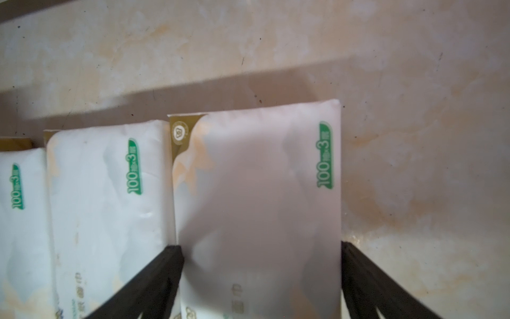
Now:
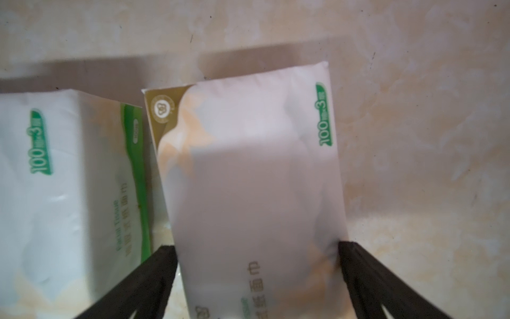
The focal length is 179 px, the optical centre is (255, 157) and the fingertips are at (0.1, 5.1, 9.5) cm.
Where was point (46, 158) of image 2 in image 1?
[138, 180]
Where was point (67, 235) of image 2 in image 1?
[152, 247]
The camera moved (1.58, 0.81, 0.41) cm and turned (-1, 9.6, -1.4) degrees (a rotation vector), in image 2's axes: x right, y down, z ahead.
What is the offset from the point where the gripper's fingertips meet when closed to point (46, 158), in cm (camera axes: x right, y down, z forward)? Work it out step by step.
Same point in image 1: (138, 180)
Lens distortion: small
Without the rotation = (138, 180) rotated by (1, -9.6, 1.4) degrees = (89, 176)
Shift in x = 89 - 46 = 43 px
Pixels from centre = 89 - 255 = -166 px
Depth = (focal length × move right - pixels from centre × move ahead) / shift = (179 × 1.58 - (-166) × 0.41) / 43 = (282.82 - (-68.06)) / 43 = 350.88 / 43 = 8.2 cm
Right of the camera = (x - centre x) × depth / focal length = (46 - 255) × 8.2 / 179 = -9.6 cm
Down from the camera = (y - centre y) × depth / focal length = (158 - 157) × 8.2 / 179 = 0.0 cm
From the fingertips = (right, down, depth) - fingertips = (-9.6, 0.0, 8.2) - (0.1, 5.1, 9.5) = (-9.7, -5.1, -1.3) cm
Between the fingers? no
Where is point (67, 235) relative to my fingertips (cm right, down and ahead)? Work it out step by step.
Same point in image 1: (152, 247)
Lens distortion: small
Without the rotation = (152, 247) rotated by (1, -9.6, 1.4) degrees = (106, 251)
Shift in x = 106 - 67 = 39 px
Pixels from centre = 106 - 255 = -149 px
Depth = (focal length × move right - pixels from centre × move ahead) / shift = (179 × 1.58 - (-149) × 0.41) / 39 = (282.82 - (-61.09)) / 39 = 343.91 / 39 = 8.8 cm
Right of the camera ≈ -9.3 cm
Down from the camera ≈ 3.6 cm
From the fingertips = (right, down, depth) - fingertips = (-9.3, 3.6, 8.8) - (0.1, 5.1, 9.5) = (-9.4, -1.5, -0.7) cm
Between the fingers? no
